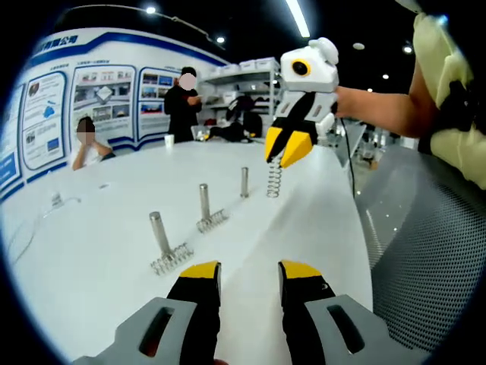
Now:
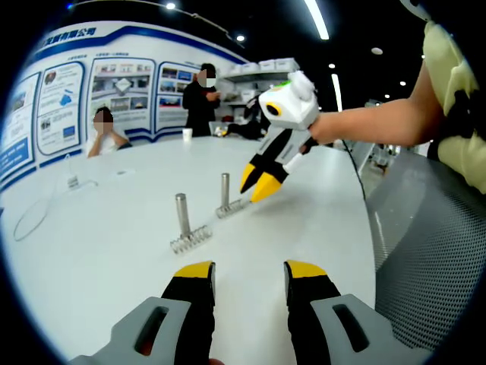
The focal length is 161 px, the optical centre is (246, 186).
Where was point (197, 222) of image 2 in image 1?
[177, 239]
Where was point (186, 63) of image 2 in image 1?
[166, 68]
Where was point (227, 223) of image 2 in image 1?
[209, 236]
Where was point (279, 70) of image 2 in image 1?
[260, 70]
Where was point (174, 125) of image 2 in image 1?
[156, 132]
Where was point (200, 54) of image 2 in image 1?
[180, 58]
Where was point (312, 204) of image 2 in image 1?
[299, 208]
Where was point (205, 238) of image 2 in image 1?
[187, 256]
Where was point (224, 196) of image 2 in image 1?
[204, 208]
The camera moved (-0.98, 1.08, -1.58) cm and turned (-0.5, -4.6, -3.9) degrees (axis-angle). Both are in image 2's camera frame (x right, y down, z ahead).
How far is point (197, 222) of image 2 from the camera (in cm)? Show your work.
In image 1: (177, 239)
Lens distortion: too large to triangulate
Estimated depth: about 21.1 cm
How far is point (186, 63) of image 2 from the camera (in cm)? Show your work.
In image 1: (166, 68)
Lens distortion: too large to triangulate
Estimated depth: about 185.2 cm
